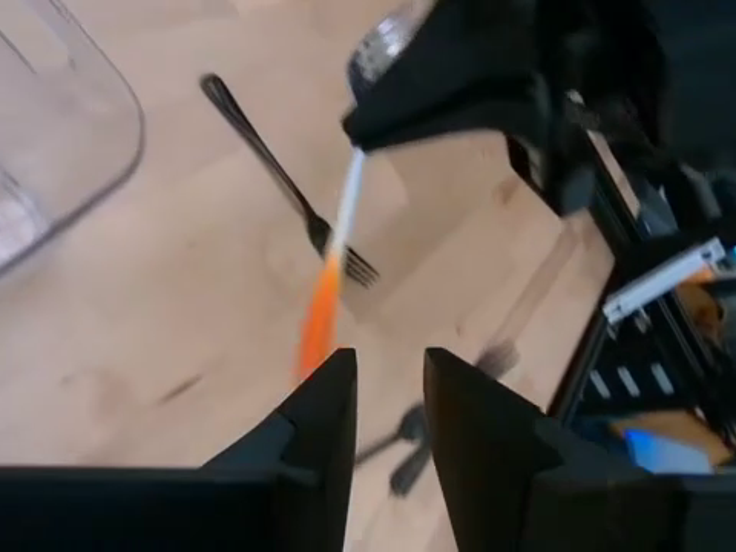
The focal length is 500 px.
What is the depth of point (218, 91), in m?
0.33
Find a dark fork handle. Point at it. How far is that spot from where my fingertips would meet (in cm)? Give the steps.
Where the fingertips would meet: pixel (388, 368), depth ≈ 11.0 cm
Dark fork handle: pixel (216, 91), depth ≈ 32.7 cm
Ahead = object depth − fingertip depth = 32.7 − 11.0 = 21.7 cm
Right of the fingertips ≈ -9.3 cm
Down from the fingertips ≈ -14.5 cm
Straight-line distance = √(ahead² + right² + down²) = √(21.7² + (-9.3)² + (-14.5)²) = 27.7 cm
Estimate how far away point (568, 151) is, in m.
0.23
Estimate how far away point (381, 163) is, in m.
0.41
